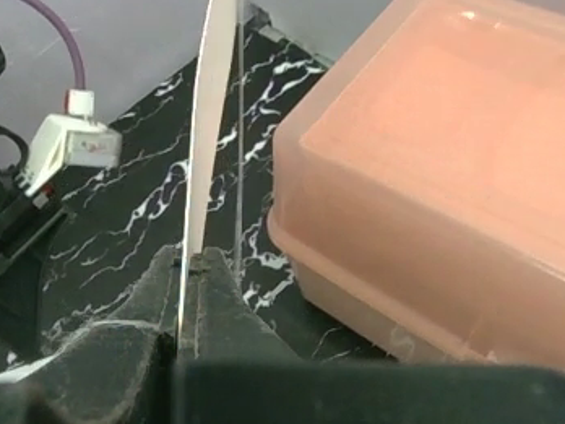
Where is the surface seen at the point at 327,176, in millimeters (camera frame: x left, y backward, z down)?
(-26, -434, -22)

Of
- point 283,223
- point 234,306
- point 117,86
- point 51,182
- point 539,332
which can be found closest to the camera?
point 234,306

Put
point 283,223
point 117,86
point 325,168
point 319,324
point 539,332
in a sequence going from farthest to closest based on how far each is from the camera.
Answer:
point 117,86, point 319,324, point 283,223, point 325,168, point 539,332

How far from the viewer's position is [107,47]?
711mm

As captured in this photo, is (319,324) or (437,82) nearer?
(437,82)

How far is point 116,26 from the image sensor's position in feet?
2.315

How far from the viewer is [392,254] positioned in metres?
0.439

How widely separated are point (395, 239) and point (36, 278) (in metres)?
0.239

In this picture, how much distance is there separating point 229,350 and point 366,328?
476 mm

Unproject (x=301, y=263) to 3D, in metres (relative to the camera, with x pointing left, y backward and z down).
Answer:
(-0.012, -0.504, 0.036)

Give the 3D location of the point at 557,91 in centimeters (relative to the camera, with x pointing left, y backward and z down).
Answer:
(-16.2, -42.8, -7.2)

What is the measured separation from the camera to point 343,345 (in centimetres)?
57.7

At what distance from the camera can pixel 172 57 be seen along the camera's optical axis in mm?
787

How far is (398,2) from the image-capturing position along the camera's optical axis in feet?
1.611

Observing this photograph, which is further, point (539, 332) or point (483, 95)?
point (483, 95)

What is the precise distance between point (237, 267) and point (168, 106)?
0.221 metres

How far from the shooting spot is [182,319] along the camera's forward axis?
10.1cm

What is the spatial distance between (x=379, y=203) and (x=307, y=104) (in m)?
0.080

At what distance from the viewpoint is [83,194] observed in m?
0.694

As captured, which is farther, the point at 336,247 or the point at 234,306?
the point at 336,247

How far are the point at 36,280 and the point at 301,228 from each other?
184 millimetres

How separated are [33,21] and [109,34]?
0.302 ft

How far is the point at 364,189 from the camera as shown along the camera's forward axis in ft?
1.380
